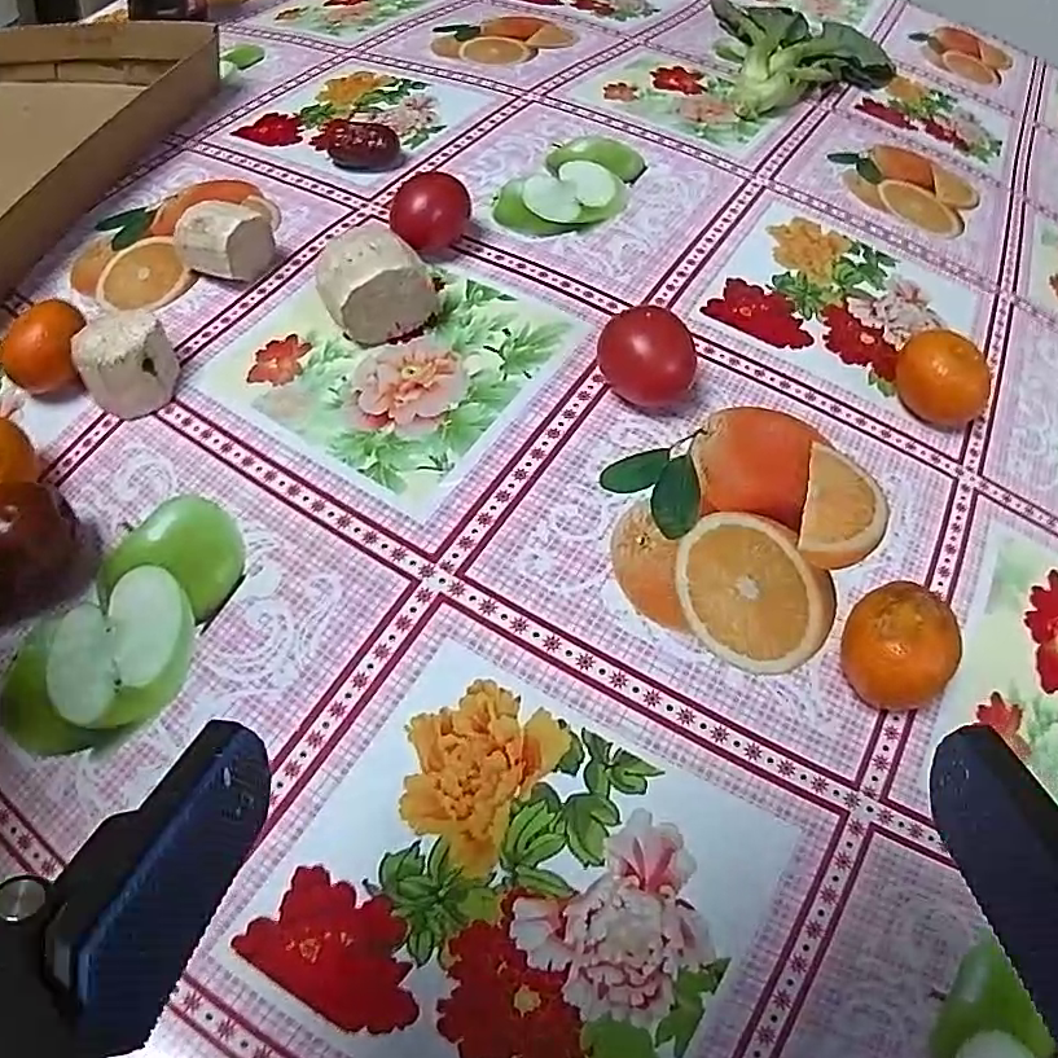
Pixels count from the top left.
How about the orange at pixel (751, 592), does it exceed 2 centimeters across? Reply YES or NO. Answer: YES
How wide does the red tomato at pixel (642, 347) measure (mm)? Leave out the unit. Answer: 29
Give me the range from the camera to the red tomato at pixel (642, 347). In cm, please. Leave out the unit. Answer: 23.0
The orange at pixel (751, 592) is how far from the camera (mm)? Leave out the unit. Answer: 209
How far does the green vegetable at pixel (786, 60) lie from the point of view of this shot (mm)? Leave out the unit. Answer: 368
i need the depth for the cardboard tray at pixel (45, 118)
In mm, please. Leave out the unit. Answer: 336
